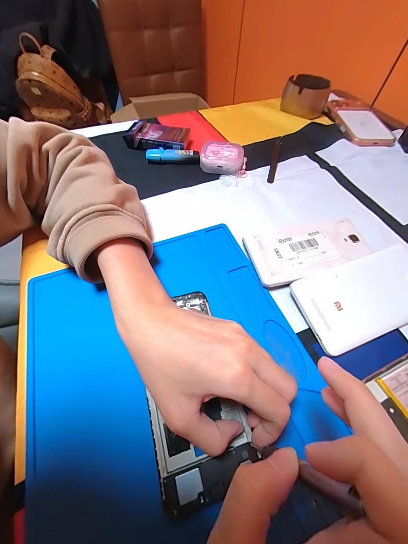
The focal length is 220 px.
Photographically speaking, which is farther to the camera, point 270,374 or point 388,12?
point 388,12

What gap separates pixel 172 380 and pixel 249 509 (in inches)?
2.83

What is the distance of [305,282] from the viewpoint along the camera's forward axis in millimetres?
227

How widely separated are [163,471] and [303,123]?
0.547 meters

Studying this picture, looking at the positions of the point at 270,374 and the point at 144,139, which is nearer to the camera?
the point at 270,374

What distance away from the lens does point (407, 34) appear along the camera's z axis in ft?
1.362

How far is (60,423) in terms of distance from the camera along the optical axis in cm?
17.3

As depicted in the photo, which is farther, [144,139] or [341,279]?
[144,139]

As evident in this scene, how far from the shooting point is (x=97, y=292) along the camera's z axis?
23.0 centimetres

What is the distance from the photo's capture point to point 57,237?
20.6 cm

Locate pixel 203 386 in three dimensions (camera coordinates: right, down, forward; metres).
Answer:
(-0.001, 0.071, 0.138)

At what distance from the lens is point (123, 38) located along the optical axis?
868 millimetres

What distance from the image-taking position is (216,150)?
33.9 centimetres

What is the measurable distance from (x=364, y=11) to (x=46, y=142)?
1.739ft

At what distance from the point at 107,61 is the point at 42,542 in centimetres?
134.2

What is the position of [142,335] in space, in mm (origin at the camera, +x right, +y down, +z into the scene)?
(-44, 46, 161)

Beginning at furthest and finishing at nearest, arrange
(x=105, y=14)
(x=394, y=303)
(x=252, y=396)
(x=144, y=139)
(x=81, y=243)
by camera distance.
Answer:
(x=105, y=14) → (x=144, y=139) → (x=394, y=303) → (x=81, y=243) → (x=252, y=396)

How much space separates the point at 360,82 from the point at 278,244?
611mm

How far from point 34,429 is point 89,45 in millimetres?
1319

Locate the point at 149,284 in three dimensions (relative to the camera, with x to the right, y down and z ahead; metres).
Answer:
(-0.046, 0.011, 0.191)

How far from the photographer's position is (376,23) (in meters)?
0.392

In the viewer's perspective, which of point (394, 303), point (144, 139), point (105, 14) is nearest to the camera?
point (394, 303)

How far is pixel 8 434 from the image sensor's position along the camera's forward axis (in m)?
0.258
